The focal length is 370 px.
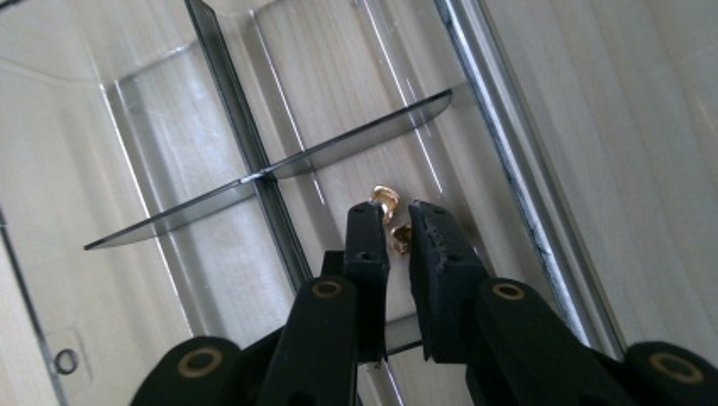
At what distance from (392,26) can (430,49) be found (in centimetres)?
1.5

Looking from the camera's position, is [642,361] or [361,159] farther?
[361,159]

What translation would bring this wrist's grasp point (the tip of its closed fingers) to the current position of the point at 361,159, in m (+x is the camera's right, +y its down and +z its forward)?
(-0.008, -0.021, 0.012)

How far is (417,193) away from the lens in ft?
0.399

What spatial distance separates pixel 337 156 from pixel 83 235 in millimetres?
107

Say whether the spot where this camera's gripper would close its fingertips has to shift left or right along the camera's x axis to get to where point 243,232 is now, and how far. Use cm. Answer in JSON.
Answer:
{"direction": "left", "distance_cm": 5.0}

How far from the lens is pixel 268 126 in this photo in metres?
0.129

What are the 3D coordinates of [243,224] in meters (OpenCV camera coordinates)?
(-0.041, 0.008, 0.132)

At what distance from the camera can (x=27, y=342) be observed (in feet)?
0.486

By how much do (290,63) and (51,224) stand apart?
0.115 meters

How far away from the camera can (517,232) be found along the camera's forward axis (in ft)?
0.383

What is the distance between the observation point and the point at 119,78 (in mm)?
138

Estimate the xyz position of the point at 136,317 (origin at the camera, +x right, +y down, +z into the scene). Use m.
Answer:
(-0.085, 0.044, 0.140)

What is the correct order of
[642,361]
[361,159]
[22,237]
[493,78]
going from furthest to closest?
1. [22,237]
2. [361,159]
3. [493,78]
4. [642,361]

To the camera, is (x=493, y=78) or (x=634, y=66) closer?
(x=493, y=78)

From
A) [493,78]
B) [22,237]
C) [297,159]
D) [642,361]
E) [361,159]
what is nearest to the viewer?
[642,361]

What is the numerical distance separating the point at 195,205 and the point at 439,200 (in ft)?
0.251

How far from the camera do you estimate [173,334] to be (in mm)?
138

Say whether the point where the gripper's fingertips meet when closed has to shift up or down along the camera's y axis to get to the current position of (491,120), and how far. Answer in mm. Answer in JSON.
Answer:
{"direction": "up", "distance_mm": 24}

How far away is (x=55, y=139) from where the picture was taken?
14.4 cm

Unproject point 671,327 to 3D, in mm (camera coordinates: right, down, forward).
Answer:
(95, 38, 111)

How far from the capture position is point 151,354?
0.458 ft

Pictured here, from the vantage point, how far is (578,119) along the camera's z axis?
0.114 metres

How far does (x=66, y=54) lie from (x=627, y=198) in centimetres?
20.6

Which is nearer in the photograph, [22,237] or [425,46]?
[425,46]

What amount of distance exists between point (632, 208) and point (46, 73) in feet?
0.705

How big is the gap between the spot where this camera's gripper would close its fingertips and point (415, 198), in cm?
1.5
